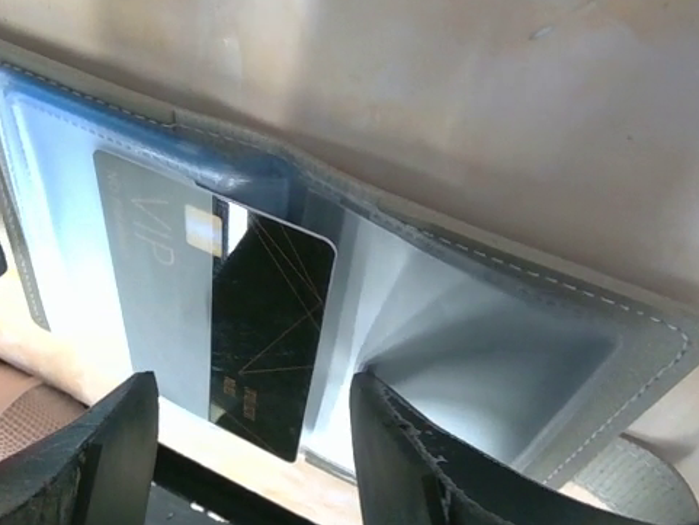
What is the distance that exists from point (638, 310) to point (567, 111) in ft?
0.12

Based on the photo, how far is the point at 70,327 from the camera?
196 millimetres

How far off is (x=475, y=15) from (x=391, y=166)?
0.03 meters

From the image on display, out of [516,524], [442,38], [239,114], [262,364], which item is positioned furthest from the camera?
[262,364]

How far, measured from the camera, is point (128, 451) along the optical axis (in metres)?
0.10

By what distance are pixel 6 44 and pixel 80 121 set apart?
29 millimetres

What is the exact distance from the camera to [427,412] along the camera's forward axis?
0.465 feet

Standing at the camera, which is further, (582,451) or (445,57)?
(582,451)

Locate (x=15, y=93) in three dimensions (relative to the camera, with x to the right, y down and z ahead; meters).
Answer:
(-0.069, -0.035, 0.124)

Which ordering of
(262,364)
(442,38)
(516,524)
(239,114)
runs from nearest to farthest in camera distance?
(516,524) → (442,38) → (239,114) → (262,364)

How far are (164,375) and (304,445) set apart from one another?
4.4cm

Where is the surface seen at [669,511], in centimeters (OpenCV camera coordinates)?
(7.1, 5.6, 14.6)

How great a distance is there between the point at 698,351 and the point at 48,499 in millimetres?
102

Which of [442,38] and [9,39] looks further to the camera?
[9,39]

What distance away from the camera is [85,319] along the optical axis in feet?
0.60

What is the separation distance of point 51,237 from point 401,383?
3.77 inches

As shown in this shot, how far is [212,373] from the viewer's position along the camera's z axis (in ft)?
0.52

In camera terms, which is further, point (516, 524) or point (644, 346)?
point (644, 346)

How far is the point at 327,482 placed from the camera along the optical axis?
0.20m

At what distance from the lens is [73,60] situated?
12.6 centimetres

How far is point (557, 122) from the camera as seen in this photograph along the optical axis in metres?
0.10

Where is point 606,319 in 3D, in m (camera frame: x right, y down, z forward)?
(0.043, 0.010, 0.111)

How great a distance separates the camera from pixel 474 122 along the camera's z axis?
0.10 m
